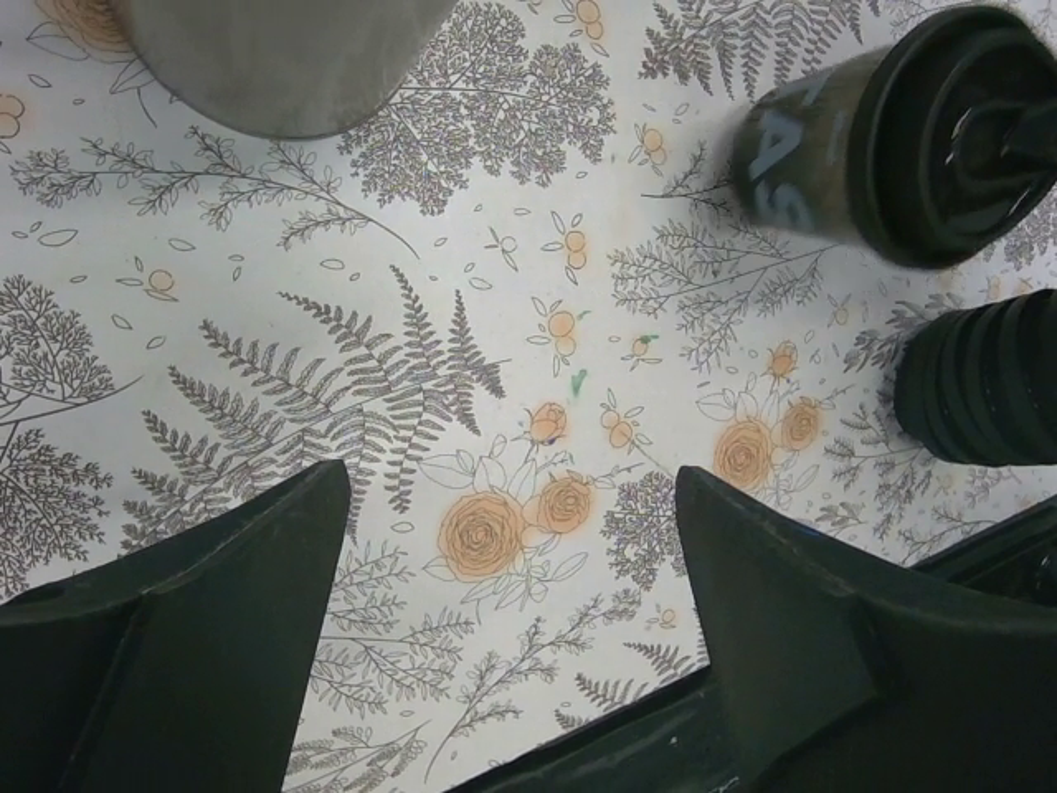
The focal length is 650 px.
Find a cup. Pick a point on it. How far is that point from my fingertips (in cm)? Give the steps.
Where the fingertips would meet: pixel (509, 481), depth ≈ 14.9 cm
Cup: pixel (879, 152), depth ≈ 22.0 cm
Forward = object depth − fingertip depth = 22.0 − 14.9 = 7.1 cm
Right of the fingertips ≈ 12.6 cm
Down from the fingertips ≈ -10.4 cm
Total distance = √(forward² + right² + down²) = √(7.1² + 12.6² + (-10.4)²) = 17.8 cm
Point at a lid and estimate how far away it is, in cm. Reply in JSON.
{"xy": [970, 78], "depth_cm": 21.3}
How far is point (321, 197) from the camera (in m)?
0.241
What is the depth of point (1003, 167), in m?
0.224
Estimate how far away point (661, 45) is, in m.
0.289
